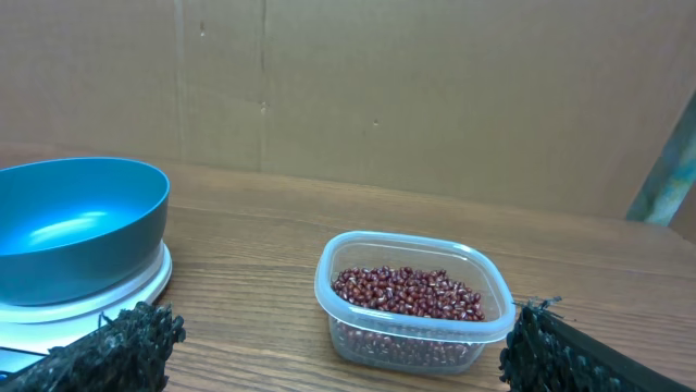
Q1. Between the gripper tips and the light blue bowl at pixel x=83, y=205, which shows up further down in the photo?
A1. the gripper tips

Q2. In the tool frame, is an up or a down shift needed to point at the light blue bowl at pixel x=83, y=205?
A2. down

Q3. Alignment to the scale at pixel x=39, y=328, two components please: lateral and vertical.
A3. left by 0.232 metres, then down by 0.131 metres

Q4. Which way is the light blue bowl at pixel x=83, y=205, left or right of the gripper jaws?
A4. left

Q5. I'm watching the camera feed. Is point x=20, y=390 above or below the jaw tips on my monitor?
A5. below

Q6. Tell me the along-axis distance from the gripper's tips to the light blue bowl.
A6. 0.249 metres

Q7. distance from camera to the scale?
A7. 0.265 metres

